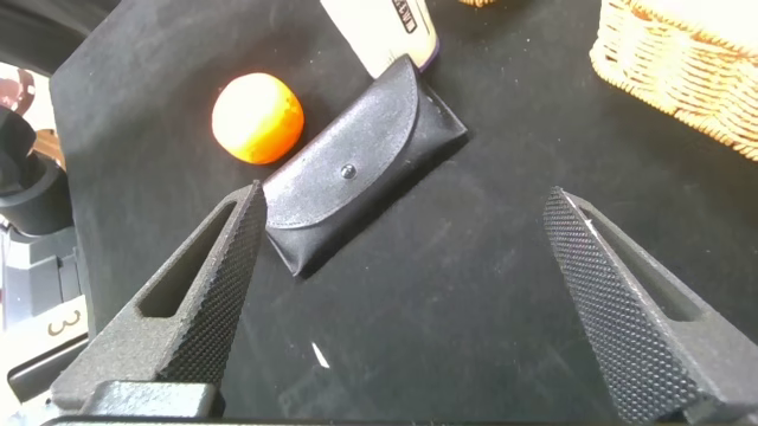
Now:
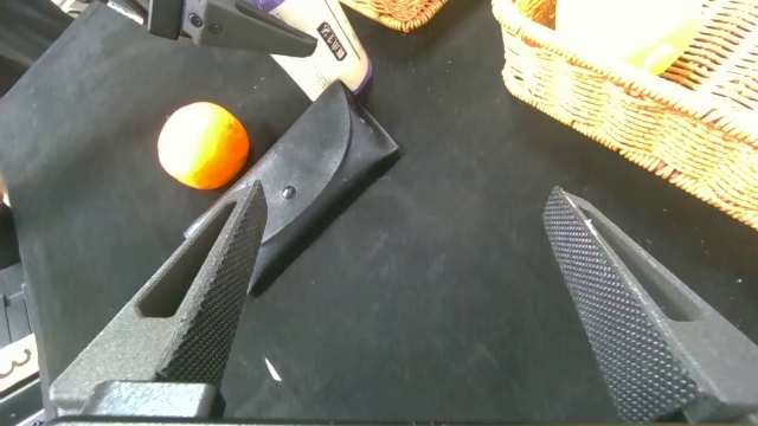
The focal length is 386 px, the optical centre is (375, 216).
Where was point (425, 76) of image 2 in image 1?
[500, 54]
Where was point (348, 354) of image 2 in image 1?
[403, 346]
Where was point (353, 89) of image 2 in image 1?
[419, 65]
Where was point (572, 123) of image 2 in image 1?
[675, 112]
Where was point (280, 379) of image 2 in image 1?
[327, 366]
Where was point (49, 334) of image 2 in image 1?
[97, 297]
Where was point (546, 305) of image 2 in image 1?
hidden
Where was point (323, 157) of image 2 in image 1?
[387, 136]
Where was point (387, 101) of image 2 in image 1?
[456, 80]
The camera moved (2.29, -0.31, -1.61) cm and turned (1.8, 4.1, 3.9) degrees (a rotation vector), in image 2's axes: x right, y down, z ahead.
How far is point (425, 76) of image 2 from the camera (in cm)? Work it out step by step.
Same point in image 1: (500, 54)
Lens distortion: small
Without the rotation = (500, 54) rotated by (-1.8, -4.1, -3.9) degrees = (458, 64)
Parallax in x = 458 - 425 = 33 px
Pixels from centre = 458 - 375 = 83 px
Depth = (focal length * move right - pixels from centre * move ahead) / parallax = (386 * 2.29 - 83 * (-1.61)) / 33 = (883.94 - (-133.63)) / 33 = 1017.57 / 33 = 30.8 cm
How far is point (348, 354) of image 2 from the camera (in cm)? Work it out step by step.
Same point in image 1: (403, 346)
Lens distortion: small
Without the rotation = (403, 346) rotated by (-1.8, -4.1, -3.9) degrees = (385, 358)
Parallax in x = 385 - 348 = 37 px
Pixels from centre = 385 - 375 = 10 px
Depth = (focal length * move right - pixels from centre * move ahead) / parallax = (386 * 2.29 - 10 * (-1.61)) / 37 = (883.94 - (-16.1)) / 37 = 900.04 / 37 = 24.3 cm
